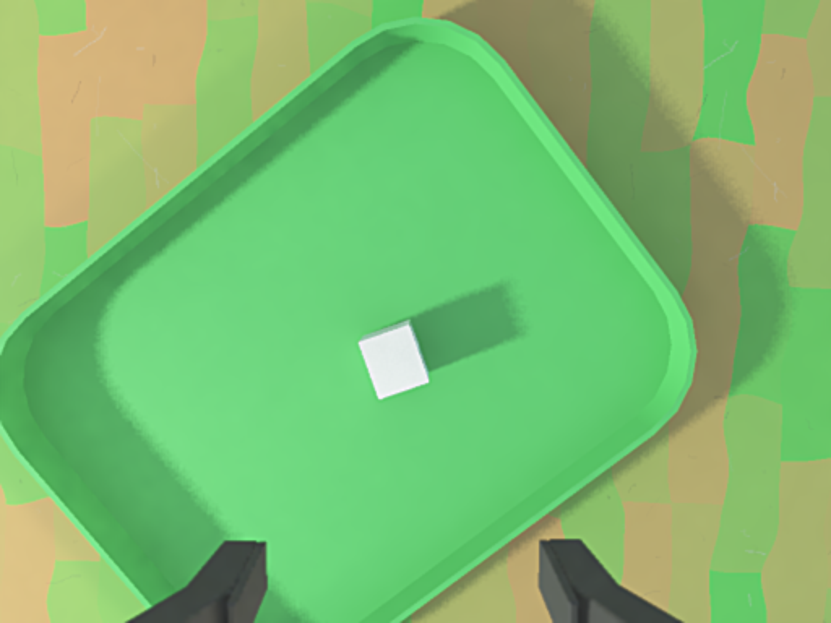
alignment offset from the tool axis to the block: Left: 4 mm / up: 31 mm.
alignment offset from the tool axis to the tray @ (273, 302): Left: 54 mm / up: 52 mm.
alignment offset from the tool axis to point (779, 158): Right: 155 mm / up: 111 mm.
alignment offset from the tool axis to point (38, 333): Left: 154 mm / up: 39 mm.
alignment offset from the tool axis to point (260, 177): Left: 59 mm / up: 103 mm.
